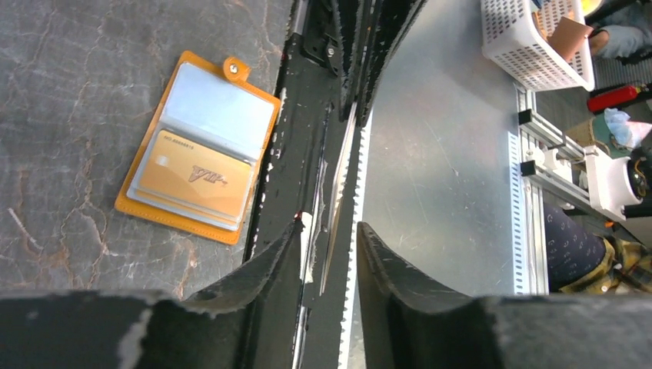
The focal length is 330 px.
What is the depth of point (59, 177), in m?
0.246
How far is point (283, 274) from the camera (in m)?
0.090
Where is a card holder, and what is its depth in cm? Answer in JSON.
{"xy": [186, 190], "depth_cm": 28.3}
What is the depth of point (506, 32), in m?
0.582
